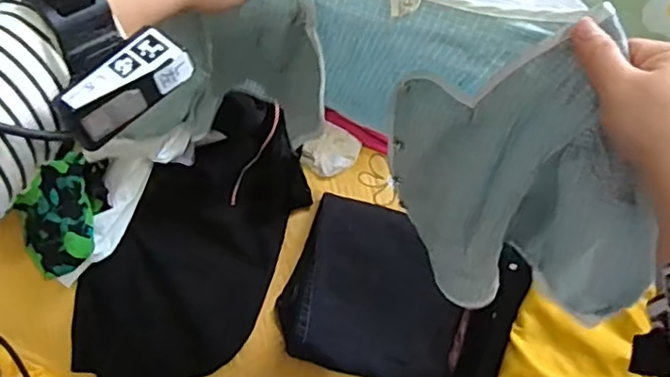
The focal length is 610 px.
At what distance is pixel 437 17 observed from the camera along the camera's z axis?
0.44 metres

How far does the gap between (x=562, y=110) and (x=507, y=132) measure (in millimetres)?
56

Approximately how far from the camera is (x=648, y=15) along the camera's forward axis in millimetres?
1122

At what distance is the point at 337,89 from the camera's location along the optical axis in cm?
68.5

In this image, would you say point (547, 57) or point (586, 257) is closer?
point (547, 57)

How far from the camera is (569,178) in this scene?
0.44 m

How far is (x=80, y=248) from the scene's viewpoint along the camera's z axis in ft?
2.77

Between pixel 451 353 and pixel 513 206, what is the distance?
469 mm

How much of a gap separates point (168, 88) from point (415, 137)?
0.32 m

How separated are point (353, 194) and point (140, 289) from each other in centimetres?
37.4

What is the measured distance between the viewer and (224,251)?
93.4 cm

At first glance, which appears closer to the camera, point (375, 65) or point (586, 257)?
point (586, 257)

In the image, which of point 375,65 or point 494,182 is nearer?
point 494,182

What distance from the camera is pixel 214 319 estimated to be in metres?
0.91

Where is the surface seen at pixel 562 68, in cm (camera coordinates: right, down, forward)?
(14.5, -7.9, 42.3)

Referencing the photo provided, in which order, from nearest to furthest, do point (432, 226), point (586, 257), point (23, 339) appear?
point (586, 257), point (432, 226), point (23, 339)

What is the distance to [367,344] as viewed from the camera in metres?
0.92

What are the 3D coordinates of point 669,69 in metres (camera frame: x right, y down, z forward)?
(0.186, -0.068, 0.375)

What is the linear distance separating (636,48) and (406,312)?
23.91 inches

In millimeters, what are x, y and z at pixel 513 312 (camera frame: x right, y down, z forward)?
(214, 152, 793)

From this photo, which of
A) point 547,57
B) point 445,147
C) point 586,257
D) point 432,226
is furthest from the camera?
point 432,226

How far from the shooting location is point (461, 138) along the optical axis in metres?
0.53

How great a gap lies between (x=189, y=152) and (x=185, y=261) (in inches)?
6.71
